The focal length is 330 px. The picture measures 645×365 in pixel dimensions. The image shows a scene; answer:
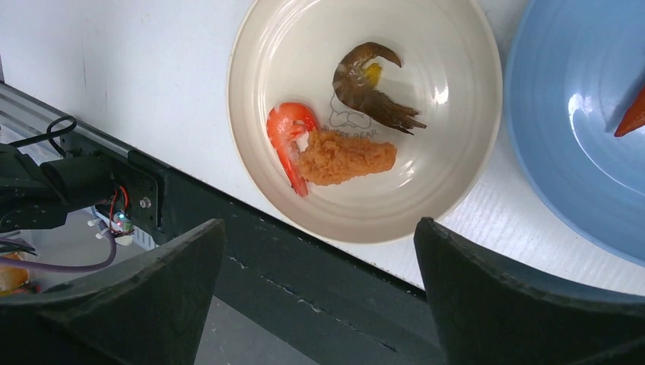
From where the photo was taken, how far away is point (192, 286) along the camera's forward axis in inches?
4.42

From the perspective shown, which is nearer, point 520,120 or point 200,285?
point 200,285

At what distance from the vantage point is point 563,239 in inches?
8.14

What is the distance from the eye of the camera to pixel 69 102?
42.4 centimetres

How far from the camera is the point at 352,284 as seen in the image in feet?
0.968

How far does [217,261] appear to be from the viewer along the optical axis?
14.0 cm

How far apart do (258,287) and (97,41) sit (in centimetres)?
32.7

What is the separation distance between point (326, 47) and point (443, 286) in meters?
0.188

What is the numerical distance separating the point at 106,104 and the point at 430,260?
416 mm

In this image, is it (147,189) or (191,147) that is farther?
(147,189)

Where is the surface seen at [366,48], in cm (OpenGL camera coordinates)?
(3.0, 9.3, -22.3)

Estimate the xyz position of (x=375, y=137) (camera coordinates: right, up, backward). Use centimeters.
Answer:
(3.8, 3.5, -24.0)

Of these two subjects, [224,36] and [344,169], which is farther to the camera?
[224,36]

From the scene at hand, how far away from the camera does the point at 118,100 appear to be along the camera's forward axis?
37.7 cm

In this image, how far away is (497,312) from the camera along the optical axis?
0.081 m

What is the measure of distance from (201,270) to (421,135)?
166 mm

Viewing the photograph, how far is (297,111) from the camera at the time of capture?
0.257 metres

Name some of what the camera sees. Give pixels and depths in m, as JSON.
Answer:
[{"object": "blue plate", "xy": [563, 114], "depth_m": 0.184}, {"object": "cream bowl", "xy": [456, 114], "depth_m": 0.210}, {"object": "shrimp", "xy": [287, 137], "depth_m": 0.268}]
